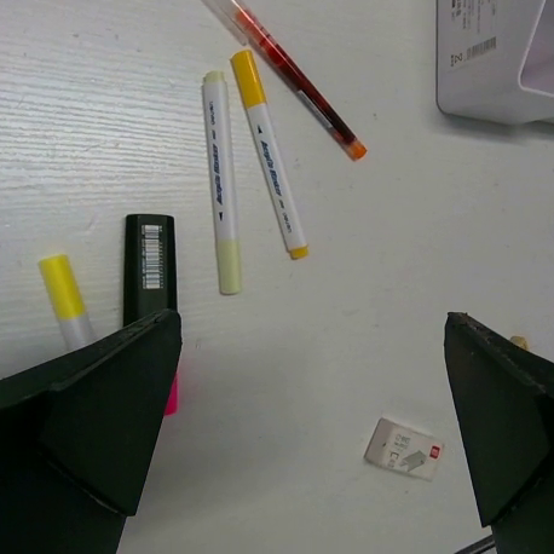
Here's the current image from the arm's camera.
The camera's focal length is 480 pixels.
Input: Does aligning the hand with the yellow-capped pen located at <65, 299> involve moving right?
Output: No
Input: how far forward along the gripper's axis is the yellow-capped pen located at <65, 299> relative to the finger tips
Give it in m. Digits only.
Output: 0.049
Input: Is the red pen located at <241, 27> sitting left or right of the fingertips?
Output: left
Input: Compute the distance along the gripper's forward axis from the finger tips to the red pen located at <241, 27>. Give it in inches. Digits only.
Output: 7.7
